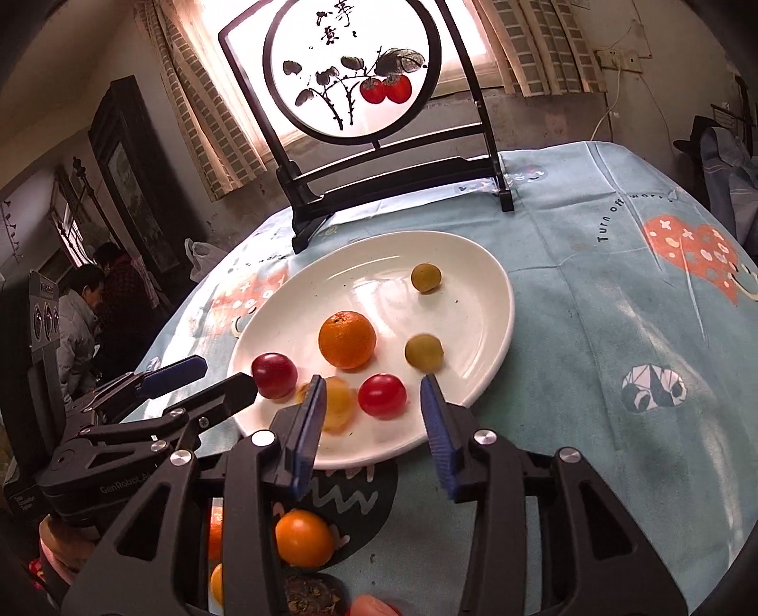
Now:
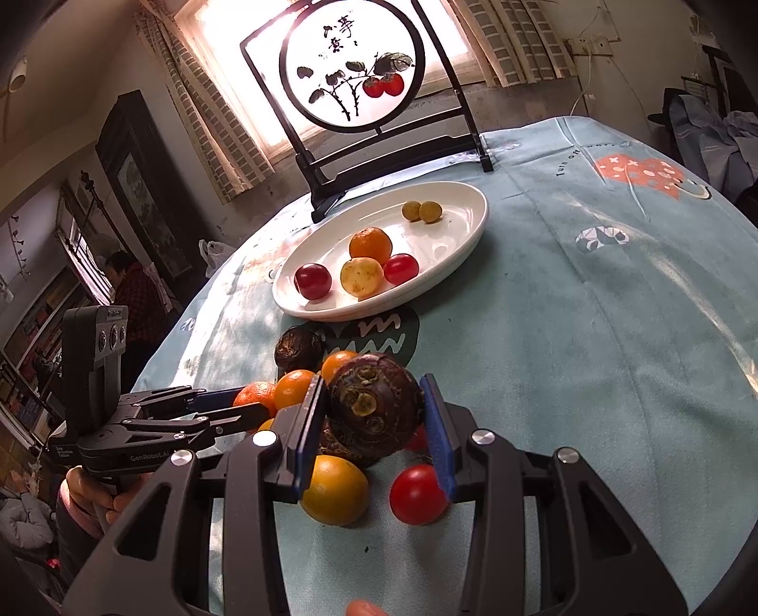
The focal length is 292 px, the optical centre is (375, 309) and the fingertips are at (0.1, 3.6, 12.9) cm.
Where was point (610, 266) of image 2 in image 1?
[656, 443]
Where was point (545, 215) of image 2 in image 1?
[587, 321]
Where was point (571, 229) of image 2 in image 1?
[618, 358]
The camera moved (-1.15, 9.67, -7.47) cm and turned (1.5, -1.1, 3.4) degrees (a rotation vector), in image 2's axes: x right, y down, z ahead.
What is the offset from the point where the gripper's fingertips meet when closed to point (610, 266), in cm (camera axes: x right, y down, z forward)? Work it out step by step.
Match in image 1: (656, 443)
Lens distortion: too large to triangulate
Estimated depth: about 16.1 cm
Right of the camera: about 17.3 cm
Down from the camera: about -3.2 cm
Offset = (right, down, depth) - fingertips = (17.3, -3.2, 16.1) - (0.1, 3.6, 12.9) = (17.2, -6.8, 3.2) cm
If I closed now, would that point be between the fingertips? no
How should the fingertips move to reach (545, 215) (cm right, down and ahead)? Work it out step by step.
Match in image 1: (587, 321)
Lens distortion: too large to triangulate
Estimated depth: about 24.3 cm
Right of the camera: about 16.9 cm
Down from the camera: about -9.3 cm
Offset = (right, down, depth) - fingertips = (16.9, -9.3, 24.3) - (0.1, 3.6, 12.9) = (16.8, -12.9, 11.4) cm
If I closed now, would that point be between the fingertips? no
